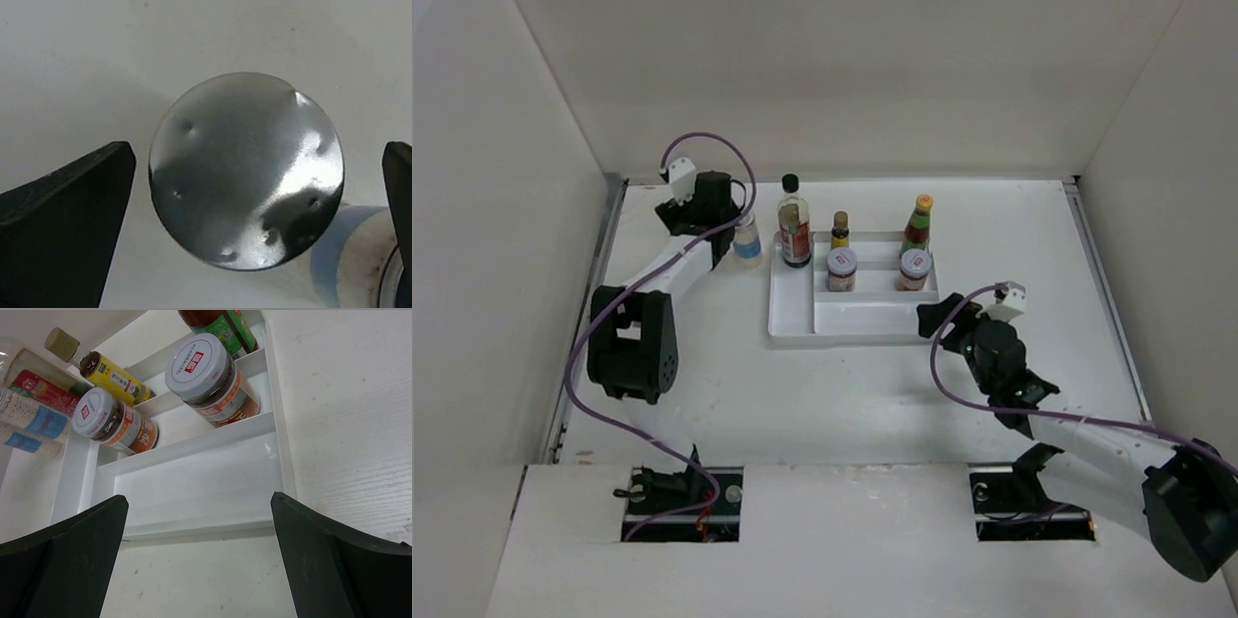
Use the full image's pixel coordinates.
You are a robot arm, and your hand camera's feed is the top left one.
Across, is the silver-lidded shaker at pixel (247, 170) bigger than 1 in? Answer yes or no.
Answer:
yes
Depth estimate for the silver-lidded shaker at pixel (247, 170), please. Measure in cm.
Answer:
13.4 cm, roughly.
